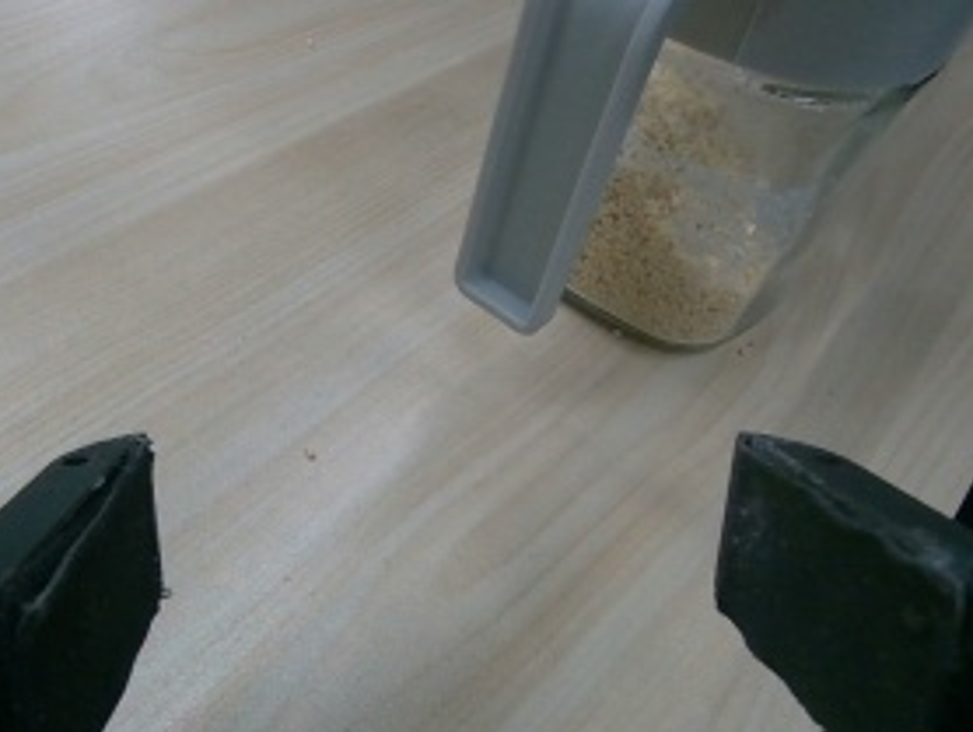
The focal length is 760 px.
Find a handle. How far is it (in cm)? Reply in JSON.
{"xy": [586, 47], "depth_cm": 11.7}
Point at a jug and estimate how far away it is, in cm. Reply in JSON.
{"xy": [649, 190], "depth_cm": 15.6}
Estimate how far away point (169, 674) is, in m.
0.128
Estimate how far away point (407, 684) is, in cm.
13.1
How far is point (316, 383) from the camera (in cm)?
16.9
